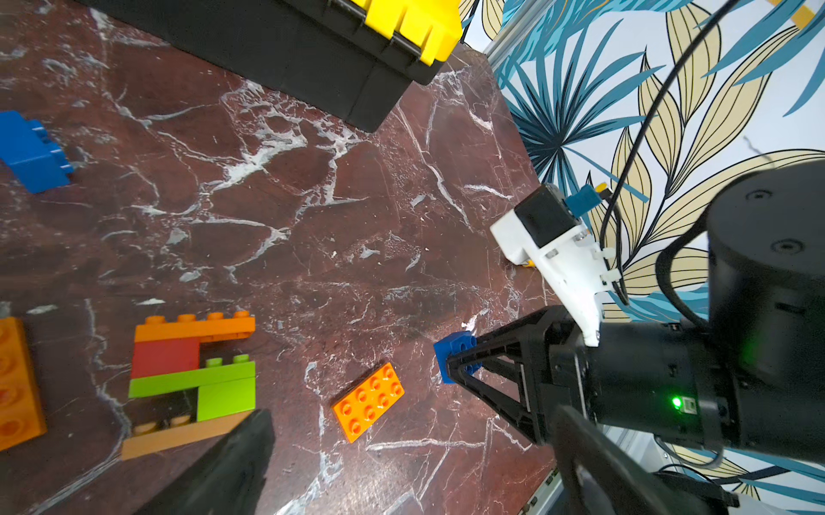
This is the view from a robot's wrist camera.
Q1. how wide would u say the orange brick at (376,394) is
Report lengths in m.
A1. around 0.034 metres

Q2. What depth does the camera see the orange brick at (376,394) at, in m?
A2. around 0.264 metres

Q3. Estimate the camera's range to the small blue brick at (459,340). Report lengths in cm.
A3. around 24.2 centimetres

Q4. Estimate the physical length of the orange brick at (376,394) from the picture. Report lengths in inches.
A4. around 2.5 inches

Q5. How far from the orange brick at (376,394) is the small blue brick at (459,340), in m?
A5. around 0.092 metres

